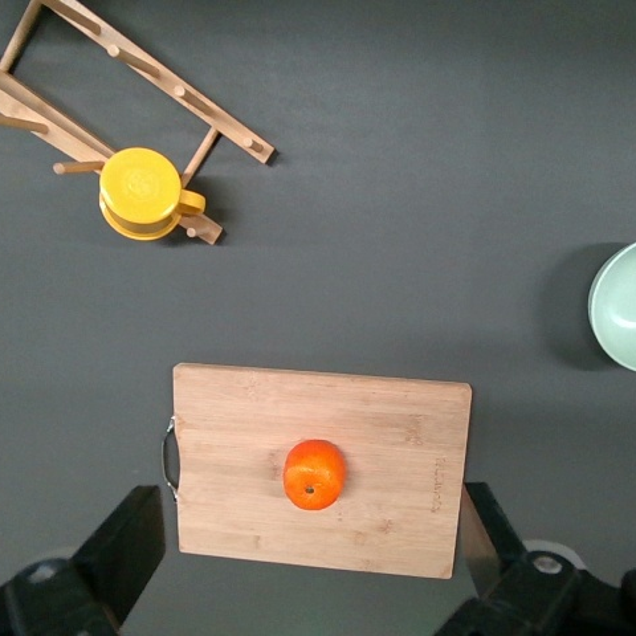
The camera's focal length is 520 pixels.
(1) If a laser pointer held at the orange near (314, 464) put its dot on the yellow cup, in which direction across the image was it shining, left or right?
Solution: left
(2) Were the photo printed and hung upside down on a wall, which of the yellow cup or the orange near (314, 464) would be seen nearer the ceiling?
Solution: the orange
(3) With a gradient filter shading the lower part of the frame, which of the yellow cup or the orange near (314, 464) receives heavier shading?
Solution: the orange
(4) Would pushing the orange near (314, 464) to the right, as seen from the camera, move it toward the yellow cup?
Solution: no
